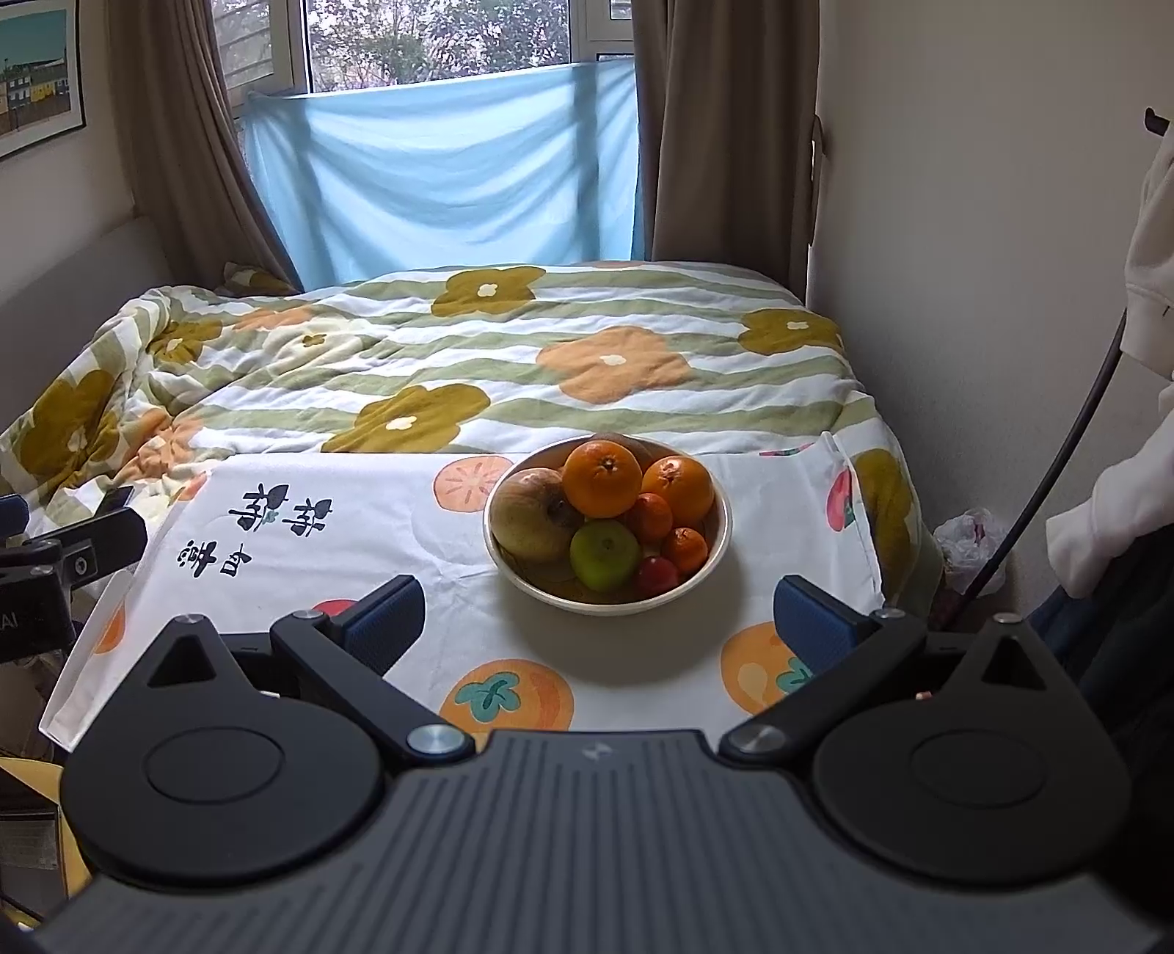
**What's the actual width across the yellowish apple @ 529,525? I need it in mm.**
59 millimeters

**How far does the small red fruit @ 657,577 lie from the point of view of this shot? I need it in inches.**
About 15.2 inches from the camera.

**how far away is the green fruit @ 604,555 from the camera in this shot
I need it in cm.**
38.7 centimeters from the camera.

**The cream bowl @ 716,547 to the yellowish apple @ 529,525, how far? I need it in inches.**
Best guess: 5.6 inches.

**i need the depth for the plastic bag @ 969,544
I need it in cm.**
Looks like 74.9 centimeters.

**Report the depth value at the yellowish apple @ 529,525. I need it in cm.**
39.3 centimeters, roughly.

